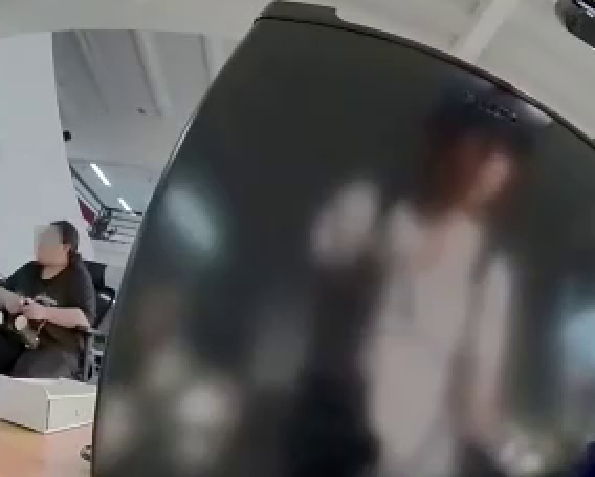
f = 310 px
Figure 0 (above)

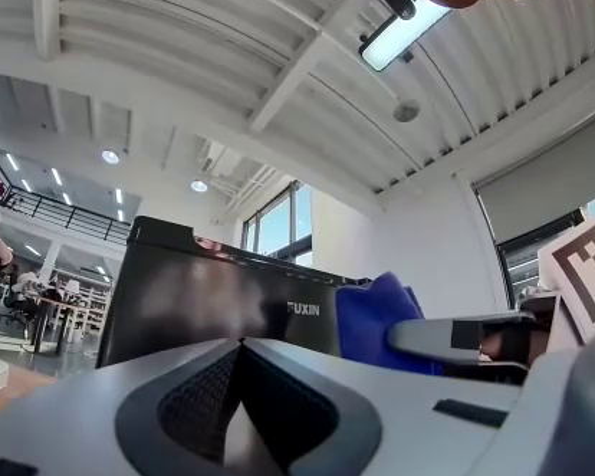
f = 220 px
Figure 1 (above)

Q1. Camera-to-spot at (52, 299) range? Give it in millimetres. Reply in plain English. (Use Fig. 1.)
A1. 1636 millimetres from the camera.

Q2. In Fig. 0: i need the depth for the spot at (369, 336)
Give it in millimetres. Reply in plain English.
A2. About 170 millimetres from the camera.

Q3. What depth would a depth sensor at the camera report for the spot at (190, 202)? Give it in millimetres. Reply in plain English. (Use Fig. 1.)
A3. I'd estimate 5391 millimetres.

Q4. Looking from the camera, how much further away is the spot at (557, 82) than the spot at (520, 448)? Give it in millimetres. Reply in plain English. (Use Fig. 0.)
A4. About 1469 millimetres.

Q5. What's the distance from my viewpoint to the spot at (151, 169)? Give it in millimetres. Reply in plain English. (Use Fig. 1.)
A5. Roughly 4731 millimetres.

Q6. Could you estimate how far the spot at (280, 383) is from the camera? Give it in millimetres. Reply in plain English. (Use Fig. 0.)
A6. Maybe 162 millimetres.

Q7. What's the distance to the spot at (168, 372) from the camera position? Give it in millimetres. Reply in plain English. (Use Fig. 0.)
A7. Roughly 167 millimetres.

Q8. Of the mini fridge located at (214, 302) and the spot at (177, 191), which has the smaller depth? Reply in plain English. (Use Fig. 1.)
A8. the mini fridge located at (214, 302)

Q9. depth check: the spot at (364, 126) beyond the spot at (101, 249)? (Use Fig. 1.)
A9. Nope

